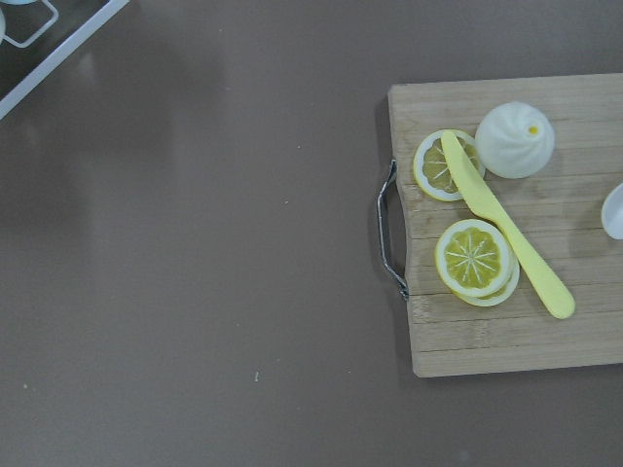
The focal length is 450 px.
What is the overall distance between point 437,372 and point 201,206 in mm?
232

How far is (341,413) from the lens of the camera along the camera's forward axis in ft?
1.194

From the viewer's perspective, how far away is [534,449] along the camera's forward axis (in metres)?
0.363

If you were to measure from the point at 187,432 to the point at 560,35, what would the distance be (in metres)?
0.460

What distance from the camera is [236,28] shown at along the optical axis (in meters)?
0.391

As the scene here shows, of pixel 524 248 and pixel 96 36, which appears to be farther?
pixel 96 36

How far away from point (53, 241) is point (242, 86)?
204mm

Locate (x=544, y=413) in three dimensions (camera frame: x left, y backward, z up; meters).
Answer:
(-0.188, -0.365, -0.144)

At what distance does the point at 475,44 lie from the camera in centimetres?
39.2

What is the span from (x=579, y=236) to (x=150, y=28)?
1.308 feet

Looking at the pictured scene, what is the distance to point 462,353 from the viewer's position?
355 mm

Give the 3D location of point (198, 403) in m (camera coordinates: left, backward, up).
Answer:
(0.091, -0.363, -0.134)

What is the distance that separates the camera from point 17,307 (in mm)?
367

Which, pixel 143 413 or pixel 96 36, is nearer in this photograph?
pixel 143 413

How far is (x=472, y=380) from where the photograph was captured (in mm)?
367

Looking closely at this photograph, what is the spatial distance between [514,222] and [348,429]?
8.39 inches

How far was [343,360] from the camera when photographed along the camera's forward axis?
367 millimetres

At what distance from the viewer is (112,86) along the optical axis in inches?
15.14

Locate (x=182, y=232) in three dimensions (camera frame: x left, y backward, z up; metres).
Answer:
(0.107, -0.375, 0.003)

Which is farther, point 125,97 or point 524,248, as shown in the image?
point 125,97

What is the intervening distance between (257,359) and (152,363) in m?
0.085
